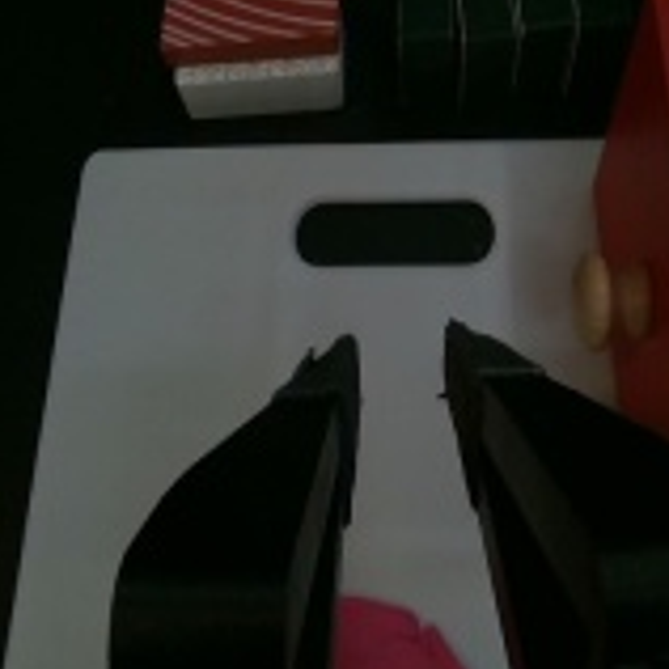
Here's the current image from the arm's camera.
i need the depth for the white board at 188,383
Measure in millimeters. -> 278mm
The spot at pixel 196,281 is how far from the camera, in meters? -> 0.291m
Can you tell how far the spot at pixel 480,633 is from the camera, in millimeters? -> 235mm
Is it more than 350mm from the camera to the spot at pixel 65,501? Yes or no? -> no
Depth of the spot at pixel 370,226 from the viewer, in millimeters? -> 288mm
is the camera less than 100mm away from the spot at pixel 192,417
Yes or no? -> no
